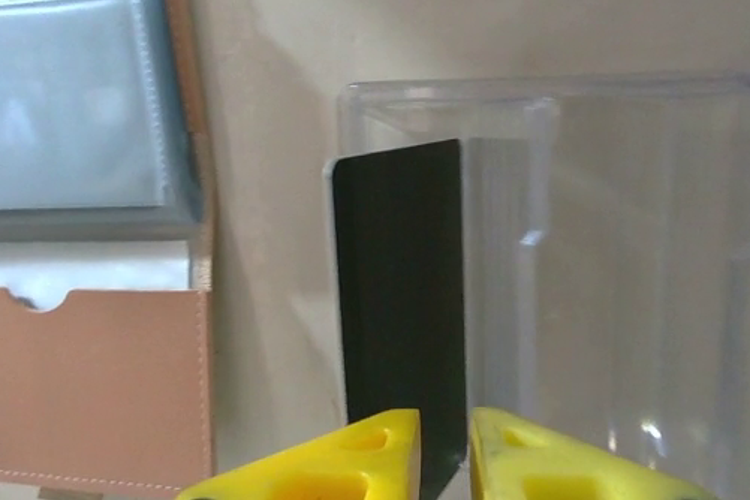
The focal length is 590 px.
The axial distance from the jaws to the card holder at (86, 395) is 5.8 centimetres.
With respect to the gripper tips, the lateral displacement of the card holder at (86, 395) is 10.3 centimetres to the left.
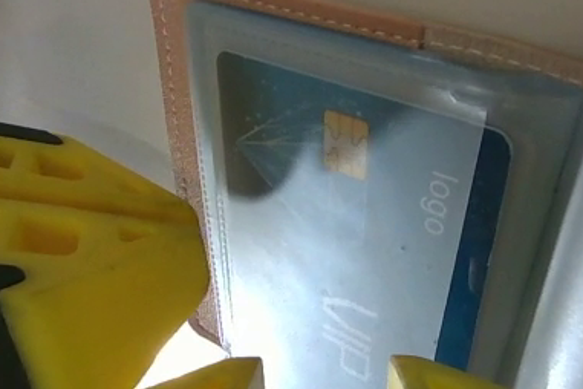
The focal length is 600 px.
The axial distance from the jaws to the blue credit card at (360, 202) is 2.0 centimetres.
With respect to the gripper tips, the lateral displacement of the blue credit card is 0.6 centimetres to the right.
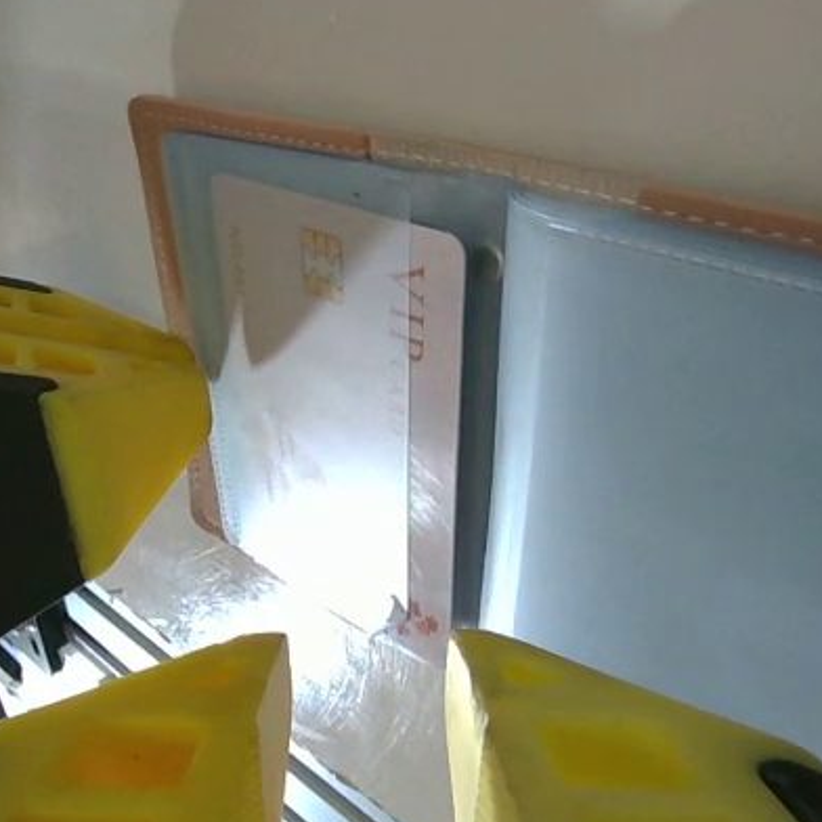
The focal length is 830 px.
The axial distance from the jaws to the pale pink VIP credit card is 5.8 centimetres.
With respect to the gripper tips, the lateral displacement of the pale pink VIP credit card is 0.6 centimetres to the left.
